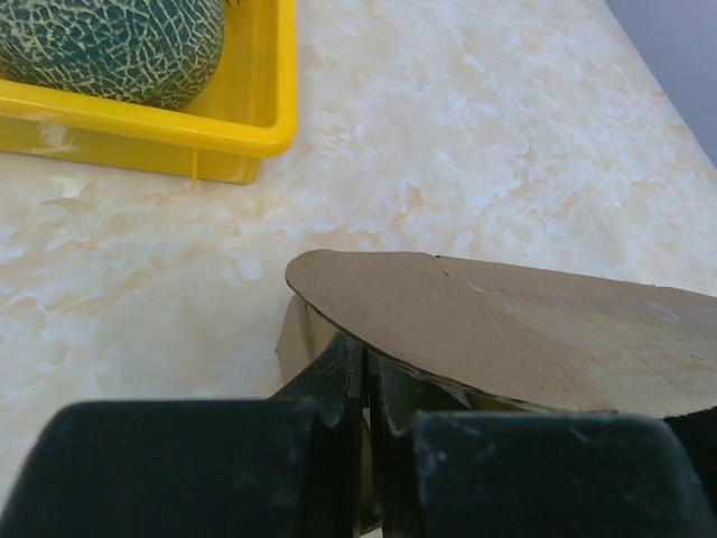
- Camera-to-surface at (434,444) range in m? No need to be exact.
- around 0.03 m
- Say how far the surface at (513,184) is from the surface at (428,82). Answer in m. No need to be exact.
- around 0.12 m
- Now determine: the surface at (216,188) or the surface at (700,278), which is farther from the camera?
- the surface at (700,278)
